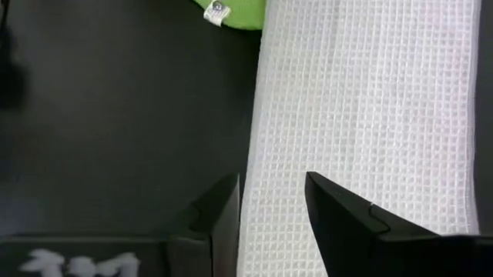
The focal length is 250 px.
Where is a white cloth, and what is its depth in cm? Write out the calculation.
Location: (363, 114)
Endpoints: (251, 137), (472, 139)
Apparent size = sqrt((472 - 251)**2 + (139 - 137)**2) = 221 px
Physical size ~ 20.0 cm
Distance from the camera = focal length * physical size / apparent size = 250 * 20.0 / 221 = 22.6 cm
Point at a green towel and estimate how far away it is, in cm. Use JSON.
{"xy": [245, 18], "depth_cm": 23.8}
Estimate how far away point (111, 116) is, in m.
0.240
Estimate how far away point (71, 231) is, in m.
0.226
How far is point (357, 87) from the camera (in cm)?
23.4
